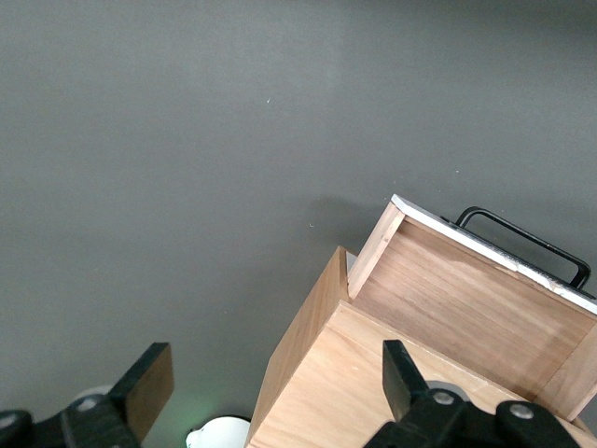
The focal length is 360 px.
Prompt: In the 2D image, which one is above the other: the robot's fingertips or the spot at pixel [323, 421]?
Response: the robot's fingertips

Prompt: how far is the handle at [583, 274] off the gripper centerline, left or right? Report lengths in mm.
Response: 342 millimeters to the right

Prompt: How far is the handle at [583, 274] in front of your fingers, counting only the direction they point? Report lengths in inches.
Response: 10 inches

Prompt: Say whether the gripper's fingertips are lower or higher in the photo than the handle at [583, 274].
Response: lower

